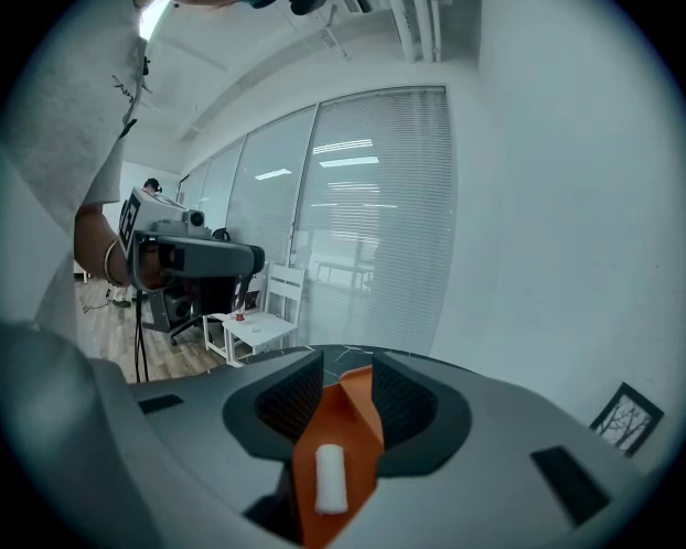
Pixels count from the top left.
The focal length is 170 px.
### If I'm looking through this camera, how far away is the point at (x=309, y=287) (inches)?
Around 48.2 inches.

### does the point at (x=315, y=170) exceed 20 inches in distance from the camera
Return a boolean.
True

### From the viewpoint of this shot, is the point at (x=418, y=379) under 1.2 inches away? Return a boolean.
False

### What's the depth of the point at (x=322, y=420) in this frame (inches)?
Around 8.5 inches.

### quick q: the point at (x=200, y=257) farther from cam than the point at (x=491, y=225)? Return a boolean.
False

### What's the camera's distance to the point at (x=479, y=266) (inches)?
Around 30.0 inches.

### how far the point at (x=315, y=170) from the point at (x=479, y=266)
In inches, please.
Around 50.3 inches.

